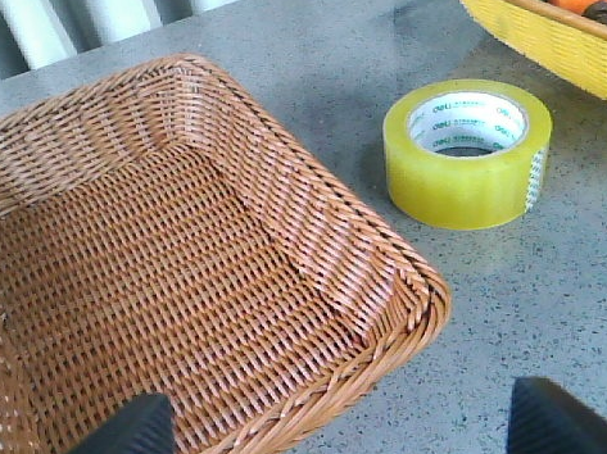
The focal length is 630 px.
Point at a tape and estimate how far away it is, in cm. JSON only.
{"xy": [493, 119], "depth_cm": 44.0}
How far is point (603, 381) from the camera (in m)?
0.327
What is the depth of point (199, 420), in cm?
32.1
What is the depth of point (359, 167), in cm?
46.1
